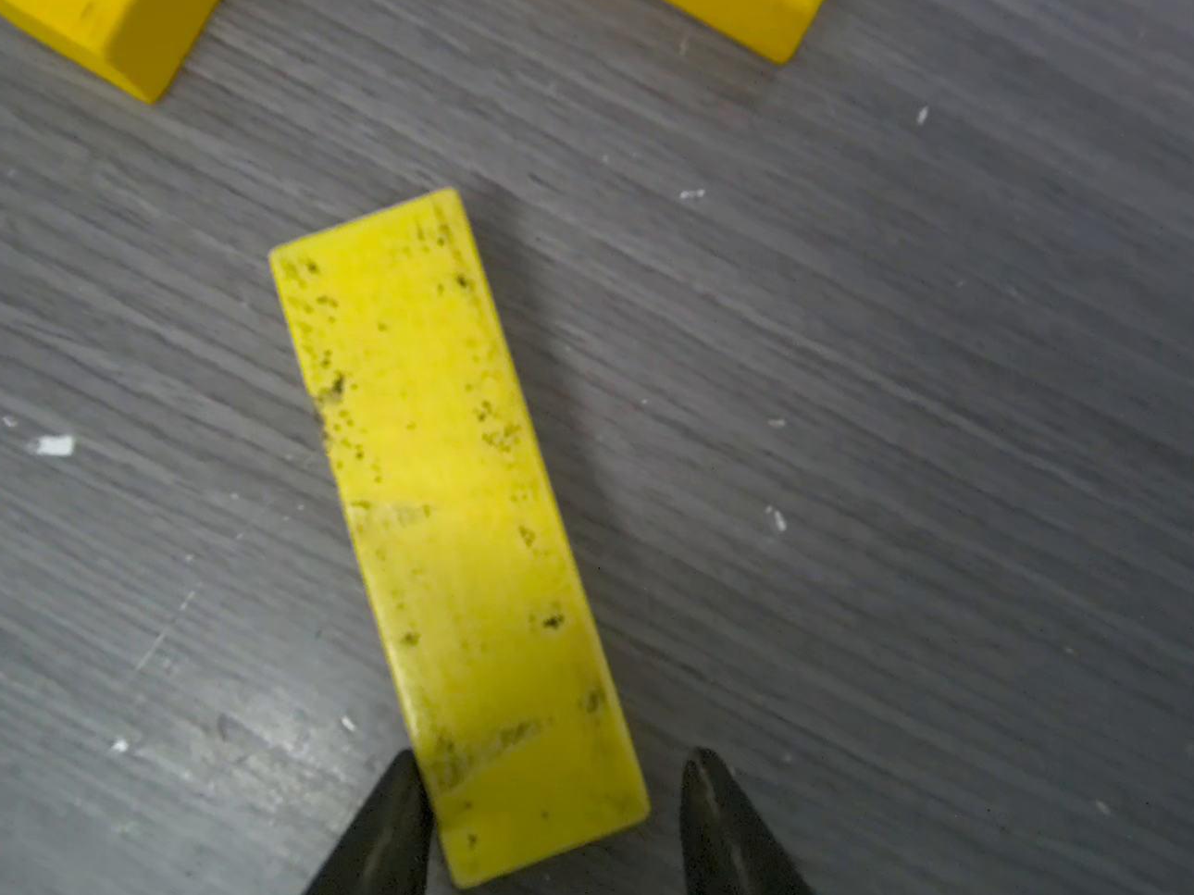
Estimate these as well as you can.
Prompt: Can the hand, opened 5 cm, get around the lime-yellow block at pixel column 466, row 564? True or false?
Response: true

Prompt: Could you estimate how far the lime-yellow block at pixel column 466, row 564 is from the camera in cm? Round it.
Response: Roughly 9 cm from the viewpoint.

